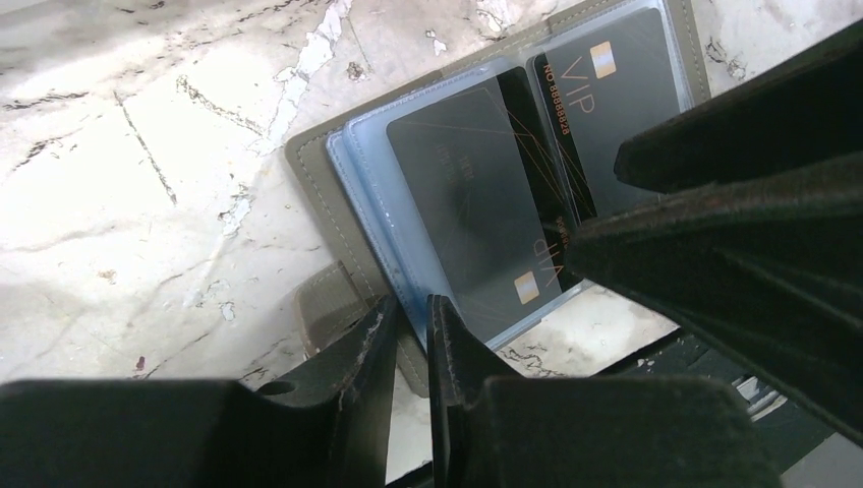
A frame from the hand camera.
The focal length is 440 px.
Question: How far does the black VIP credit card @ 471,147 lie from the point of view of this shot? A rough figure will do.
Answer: 15cm

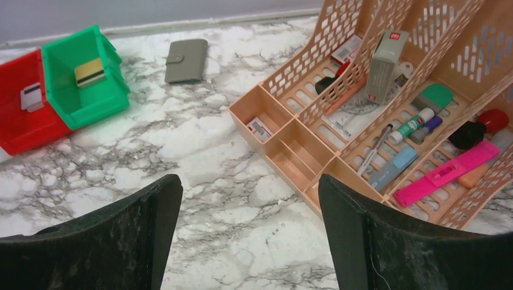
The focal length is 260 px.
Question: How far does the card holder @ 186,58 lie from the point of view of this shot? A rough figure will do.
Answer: 54cm

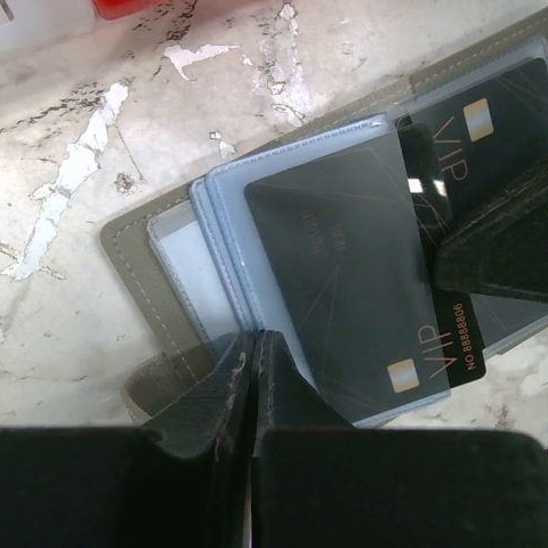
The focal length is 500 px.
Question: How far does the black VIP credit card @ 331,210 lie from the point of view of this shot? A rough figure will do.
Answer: 14cm

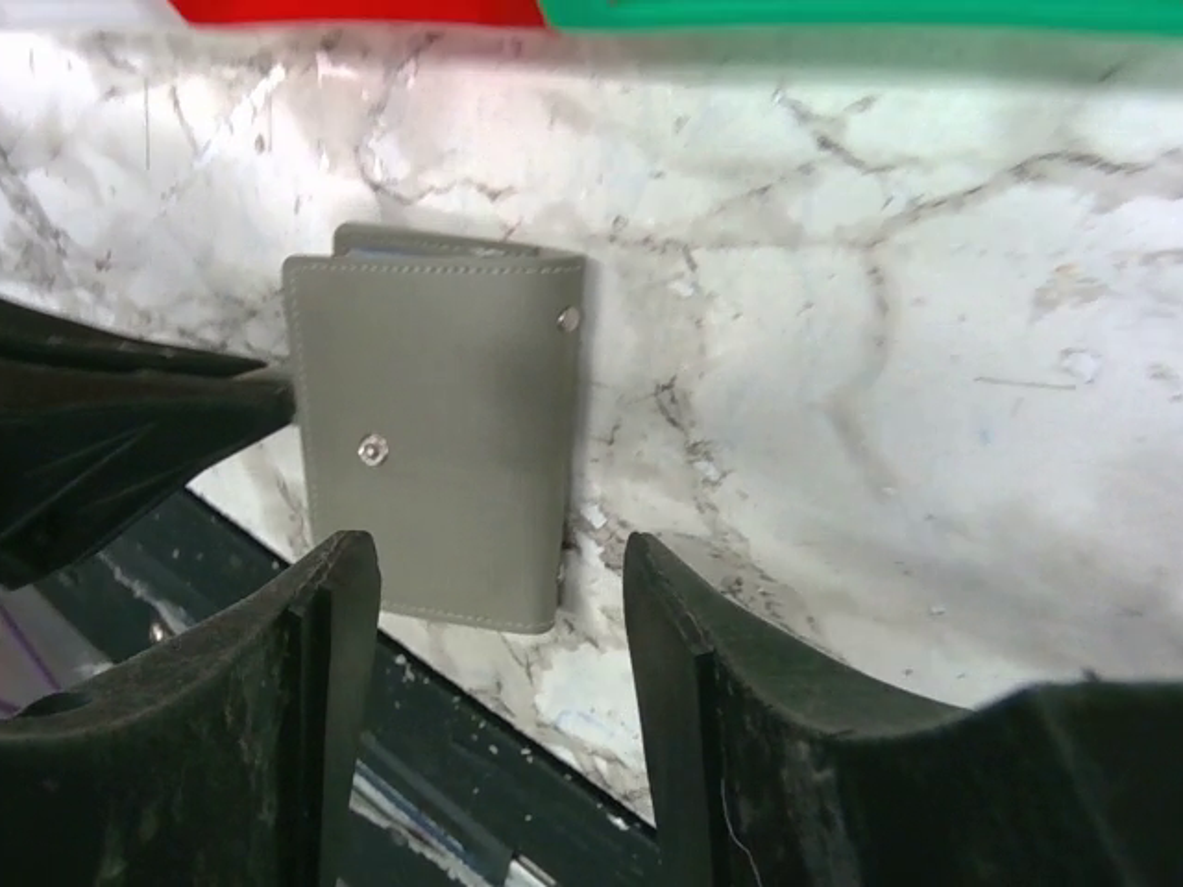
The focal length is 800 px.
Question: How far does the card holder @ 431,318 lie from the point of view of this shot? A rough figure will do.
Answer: 20cm

